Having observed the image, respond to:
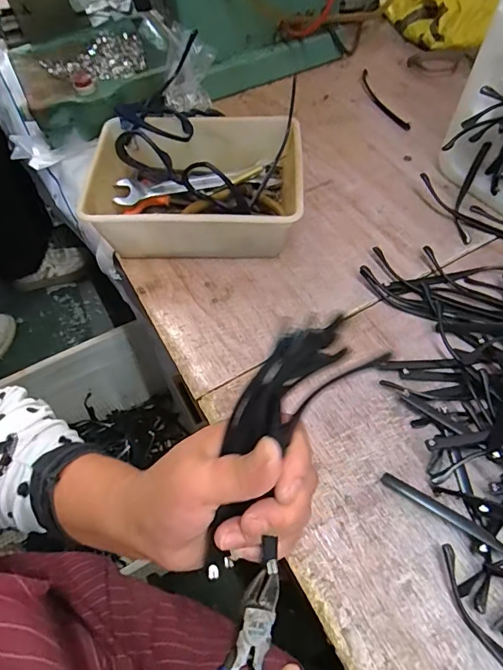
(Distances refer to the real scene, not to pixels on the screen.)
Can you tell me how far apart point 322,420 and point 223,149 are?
0.307 m

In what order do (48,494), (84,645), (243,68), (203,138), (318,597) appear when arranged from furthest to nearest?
(243,68) → (203,138) → (84,645) → (318,597) → (48,494)

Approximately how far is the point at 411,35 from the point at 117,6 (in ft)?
1.420

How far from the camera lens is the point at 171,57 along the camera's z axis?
1.672 feet

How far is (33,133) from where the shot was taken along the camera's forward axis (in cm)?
60.5

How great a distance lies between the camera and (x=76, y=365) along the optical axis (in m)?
0.938

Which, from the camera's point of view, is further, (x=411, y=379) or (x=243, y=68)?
(x=243, y=68)

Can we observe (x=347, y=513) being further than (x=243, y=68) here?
No

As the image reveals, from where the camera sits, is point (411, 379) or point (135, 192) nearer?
point (411, 379)

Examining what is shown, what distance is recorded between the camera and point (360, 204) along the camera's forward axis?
501 millimetres

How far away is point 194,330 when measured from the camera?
424mm

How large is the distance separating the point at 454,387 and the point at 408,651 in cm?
19.3

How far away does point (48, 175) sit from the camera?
0.565 metres

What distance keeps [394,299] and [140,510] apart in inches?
11.74

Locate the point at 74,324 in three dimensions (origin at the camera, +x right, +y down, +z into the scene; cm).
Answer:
(-51.3, -3.1, 133.3)

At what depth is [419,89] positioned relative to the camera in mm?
605

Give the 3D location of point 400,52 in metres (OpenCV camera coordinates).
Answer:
(0.213, -0.404, 0.655)

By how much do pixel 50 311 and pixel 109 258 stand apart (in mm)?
965

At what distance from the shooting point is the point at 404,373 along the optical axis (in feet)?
1.252

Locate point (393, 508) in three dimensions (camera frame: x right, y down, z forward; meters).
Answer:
(0.103, 0.126, 0.333)

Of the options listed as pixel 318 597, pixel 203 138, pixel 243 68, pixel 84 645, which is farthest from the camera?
pixel 243 68

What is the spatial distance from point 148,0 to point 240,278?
1.336ft

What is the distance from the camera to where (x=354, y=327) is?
41.4cm
